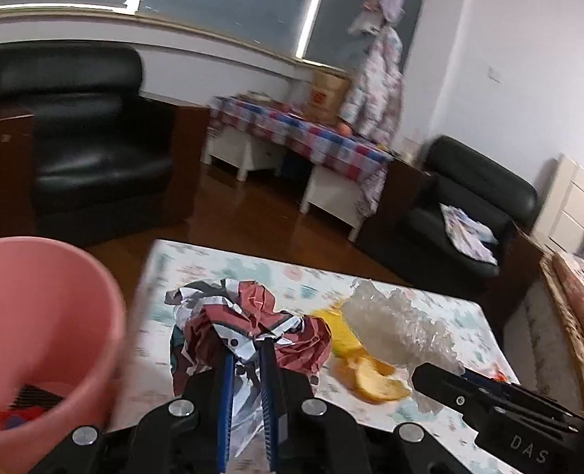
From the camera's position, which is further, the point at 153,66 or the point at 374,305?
the point at 153,66

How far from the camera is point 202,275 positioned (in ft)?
1.102

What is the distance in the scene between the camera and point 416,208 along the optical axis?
1.513 metres

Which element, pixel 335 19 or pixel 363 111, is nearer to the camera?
pixel 363 111

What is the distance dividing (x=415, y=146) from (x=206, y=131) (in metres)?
1.030

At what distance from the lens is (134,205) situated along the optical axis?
43.61 inches

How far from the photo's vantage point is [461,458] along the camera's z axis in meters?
0.218

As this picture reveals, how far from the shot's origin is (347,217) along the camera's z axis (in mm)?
1802

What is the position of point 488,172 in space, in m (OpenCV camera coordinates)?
(1.242, -0.431, 1.669)

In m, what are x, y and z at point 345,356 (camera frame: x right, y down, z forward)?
(0.054, 0.115, 0.289)

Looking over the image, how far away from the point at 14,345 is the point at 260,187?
6.486 feet

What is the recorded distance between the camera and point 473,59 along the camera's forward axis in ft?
5.411

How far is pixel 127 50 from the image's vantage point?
125.7 centimetres

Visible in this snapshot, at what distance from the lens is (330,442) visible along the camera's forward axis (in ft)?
0.195

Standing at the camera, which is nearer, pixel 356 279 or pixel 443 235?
pixel 356 279

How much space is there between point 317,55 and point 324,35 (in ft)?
0.659

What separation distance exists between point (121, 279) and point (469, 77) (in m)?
2.340

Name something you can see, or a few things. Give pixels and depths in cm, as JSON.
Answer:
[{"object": "pink bin", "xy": [11, 245], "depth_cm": 22.5}, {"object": "crumpled red-and-white paper wad", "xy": [250, 327], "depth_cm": 11.4}]
